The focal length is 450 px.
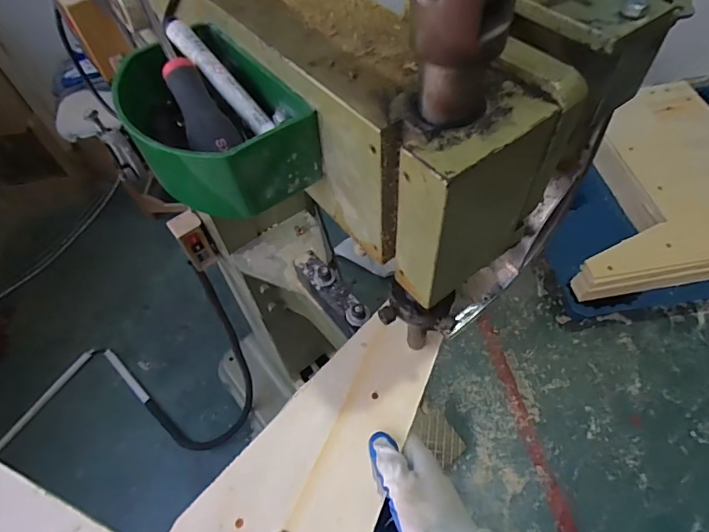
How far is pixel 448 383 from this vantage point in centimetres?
147.4

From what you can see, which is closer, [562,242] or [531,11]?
[531,11]

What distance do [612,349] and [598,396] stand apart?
17.8 centimetres

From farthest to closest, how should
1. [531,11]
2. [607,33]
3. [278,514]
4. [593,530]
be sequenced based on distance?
1. [593,530]
2. [278,514]
3. [531,11]
4. [607,33]

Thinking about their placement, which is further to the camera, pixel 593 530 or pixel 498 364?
pixel 498 364

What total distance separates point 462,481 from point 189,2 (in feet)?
4.444

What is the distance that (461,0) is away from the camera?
17.2 centimetres

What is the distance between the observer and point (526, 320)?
1578mm

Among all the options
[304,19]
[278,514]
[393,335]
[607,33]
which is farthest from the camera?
[393,335]

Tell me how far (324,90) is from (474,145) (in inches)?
3.55

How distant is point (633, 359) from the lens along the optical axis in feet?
4.859

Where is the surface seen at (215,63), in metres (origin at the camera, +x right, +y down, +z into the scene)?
(-0.095, -0.139, 0.308)

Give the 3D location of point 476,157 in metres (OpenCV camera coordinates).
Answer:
(0.057, -0.050, 0.209)

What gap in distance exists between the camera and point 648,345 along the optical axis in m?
1.506

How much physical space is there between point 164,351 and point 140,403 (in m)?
0.180

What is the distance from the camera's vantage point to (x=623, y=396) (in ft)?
4.651

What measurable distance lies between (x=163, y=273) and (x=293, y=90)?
156.8 centimetres

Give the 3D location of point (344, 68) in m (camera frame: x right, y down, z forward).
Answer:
(-0.006, -0.111, 0.254)

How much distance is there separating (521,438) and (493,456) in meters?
0.103

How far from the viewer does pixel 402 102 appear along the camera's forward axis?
0.235 metres

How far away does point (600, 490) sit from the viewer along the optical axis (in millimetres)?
1284

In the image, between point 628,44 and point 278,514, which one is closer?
point 628,44

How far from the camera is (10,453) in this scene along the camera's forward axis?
1.397 m
